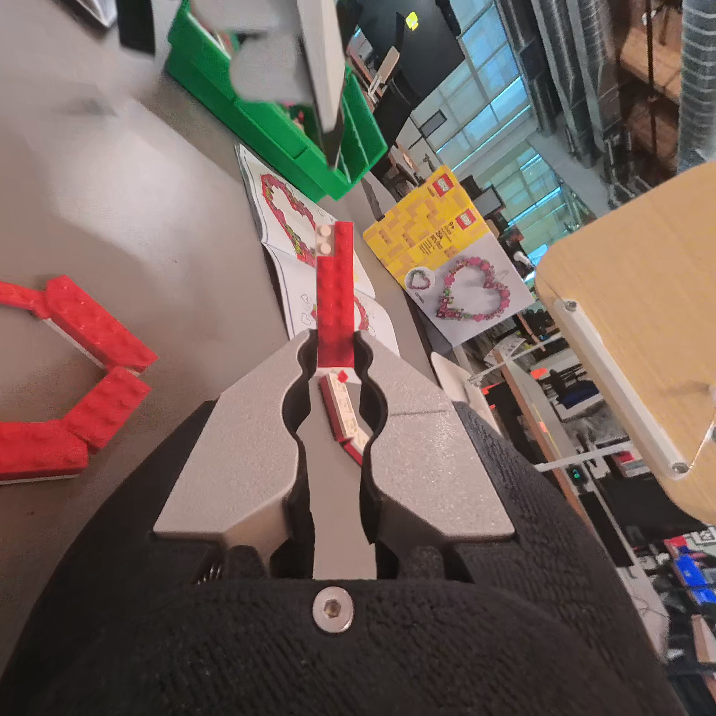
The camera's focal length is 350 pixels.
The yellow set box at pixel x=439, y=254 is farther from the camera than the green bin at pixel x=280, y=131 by 16.6cm.
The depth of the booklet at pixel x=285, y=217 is 33.9cm.
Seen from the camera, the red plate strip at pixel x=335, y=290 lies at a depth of 15.1cm.
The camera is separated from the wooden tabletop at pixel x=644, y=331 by 40.4cm.
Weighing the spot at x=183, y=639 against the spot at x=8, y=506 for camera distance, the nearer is the spot at x=183, y=639.
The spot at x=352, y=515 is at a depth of 21.4cm.
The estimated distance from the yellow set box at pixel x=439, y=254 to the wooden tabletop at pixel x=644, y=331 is 25.1cm.
